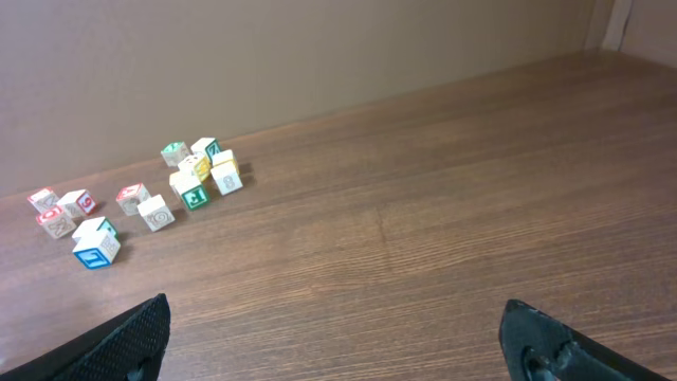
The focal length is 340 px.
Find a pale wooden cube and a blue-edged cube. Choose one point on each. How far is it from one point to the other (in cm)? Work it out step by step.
Pale wooden cube: at (153, 211), depth ≈ 42.1 cm
Blue-edged cube: at (97, 248), depth ≈ 38.3 cm
Offset in the image plane ≈ 5.9 cm
Depth offset = 42.1 - 38.3 = 3.8 cm
Straight-line distance = sqrt(offset in the image plane^2 + depth offset^2) = sqrt(5.9^2 + 3.8^2) = 7.0 cm
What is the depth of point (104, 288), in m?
0.366
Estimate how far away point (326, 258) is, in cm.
33.3
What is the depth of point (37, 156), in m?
0.591
